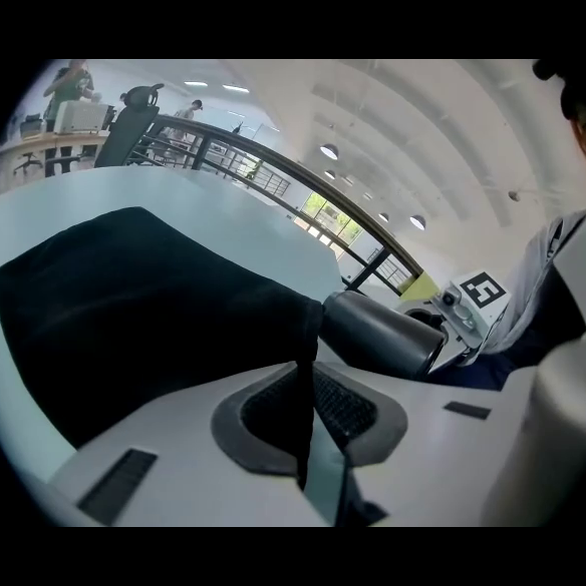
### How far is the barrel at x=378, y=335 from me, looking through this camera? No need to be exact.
0.1 m, roughly.

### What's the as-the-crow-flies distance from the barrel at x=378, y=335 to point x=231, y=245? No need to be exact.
About 0.3 m, straight-line.

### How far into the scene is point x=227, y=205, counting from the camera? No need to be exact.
That's 0.4 m.

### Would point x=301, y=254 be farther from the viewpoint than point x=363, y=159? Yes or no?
No.

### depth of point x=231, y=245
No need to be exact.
It's about 0.3 m away.

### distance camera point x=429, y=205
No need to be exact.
It's roughly 3.1 m from the lens.

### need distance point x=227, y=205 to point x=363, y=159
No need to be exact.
5.8 m

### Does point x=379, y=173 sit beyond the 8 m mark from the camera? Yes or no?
No.

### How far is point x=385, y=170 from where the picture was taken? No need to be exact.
It's about 3.4 m away.

